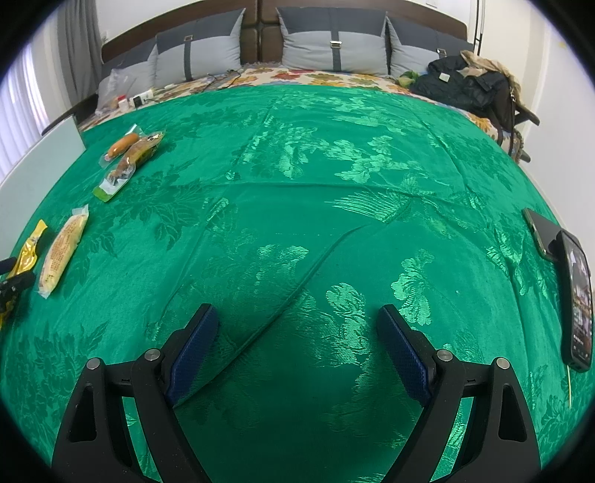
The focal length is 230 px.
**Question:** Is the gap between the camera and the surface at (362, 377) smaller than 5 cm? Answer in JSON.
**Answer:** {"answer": false}

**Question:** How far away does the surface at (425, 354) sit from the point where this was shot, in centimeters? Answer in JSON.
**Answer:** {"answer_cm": 6.9}

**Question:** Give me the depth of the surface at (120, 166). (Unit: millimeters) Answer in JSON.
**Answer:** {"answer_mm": 209}

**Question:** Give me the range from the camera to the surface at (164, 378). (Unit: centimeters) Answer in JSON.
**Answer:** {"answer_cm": 5.9}

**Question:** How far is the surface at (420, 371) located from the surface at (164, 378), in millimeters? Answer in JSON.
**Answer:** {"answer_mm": 88}

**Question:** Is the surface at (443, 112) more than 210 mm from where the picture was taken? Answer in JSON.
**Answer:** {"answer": true}

